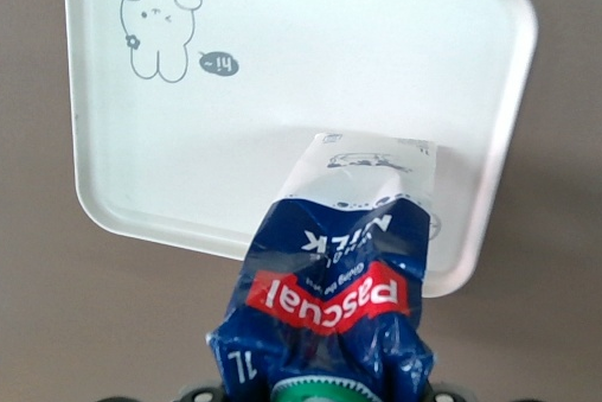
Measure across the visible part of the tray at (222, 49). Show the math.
Physical span: about 31.3 cm
Edge pixels: (70, 73), (508, 143)
Apparent span = sqrt((508 - 70)^2 + (143 - 73)^2) = 444 px
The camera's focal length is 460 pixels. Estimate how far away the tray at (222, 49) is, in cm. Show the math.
Depth = focal length * physical span / apparent span = 460 * 31.3 / 444 = 32.4 cm
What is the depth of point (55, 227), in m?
0.38
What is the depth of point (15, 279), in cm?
40.0
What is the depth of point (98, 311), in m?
0.40
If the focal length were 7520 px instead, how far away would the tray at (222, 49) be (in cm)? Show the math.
Depth = focal length * physical span / apparent span = 7520 * 31.3 / 444 = 530.1 cm
